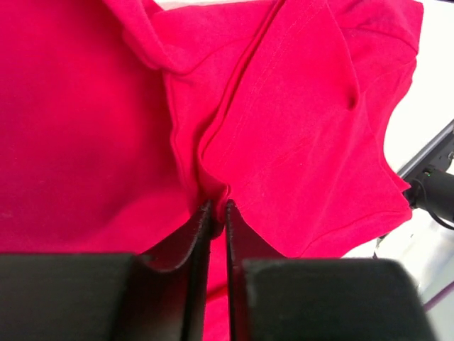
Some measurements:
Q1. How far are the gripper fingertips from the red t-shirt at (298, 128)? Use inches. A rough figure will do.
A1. 4 inches.

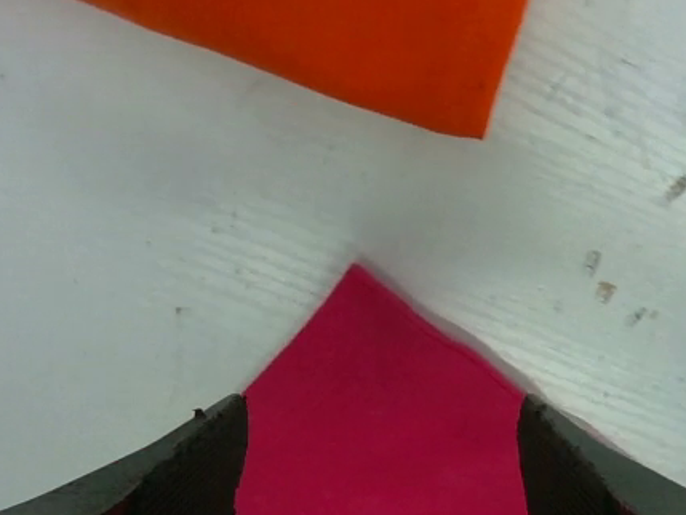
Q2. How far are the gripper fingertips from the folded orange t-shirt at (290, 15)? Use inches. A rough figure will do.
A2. 4 inches.

